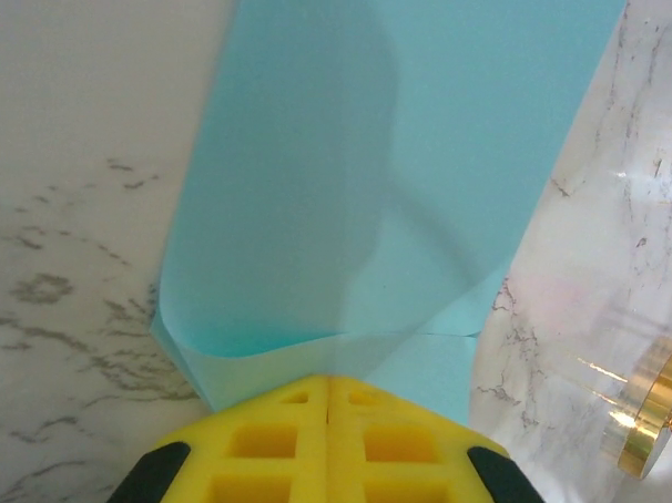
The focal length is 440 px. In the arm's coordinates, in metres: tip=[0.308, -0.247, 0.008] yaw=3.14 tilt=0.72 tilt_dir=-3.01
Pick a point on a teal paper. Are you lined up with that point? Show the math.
Teal paper: pixel (380, 137)
Going straight down, the gripper lands at: (327, 399)
Gap right in the picture ≈ 0.012 m
Gap up in the picture ≈ 0.055 m
Picture right, in the arm's axes = (cos(yaw), sin(yaw)) = (cos(3.14), sin(3.14)) = (-1.000, 0.002)
Picture up, in the arm's axes = (-sin(yaw), cos(yaw)) = (-0.002, -1.000)
Move = gap right · picture right + gap up · picture up = 0.012 · (-1.000, 0.002) + 0.055 · (-0.002, -1.000) = (-0.012, -0.055) m
Goal = tip + move = (0.308, -0.247) + (-0.012, -0.055) = (0.296, -0.302) m
Distance to move = √((-0.012)² + (-0.055)²) = 0.056 m
Lined up (within 0.02 m)? 0.056 ≥ 0.02, so no
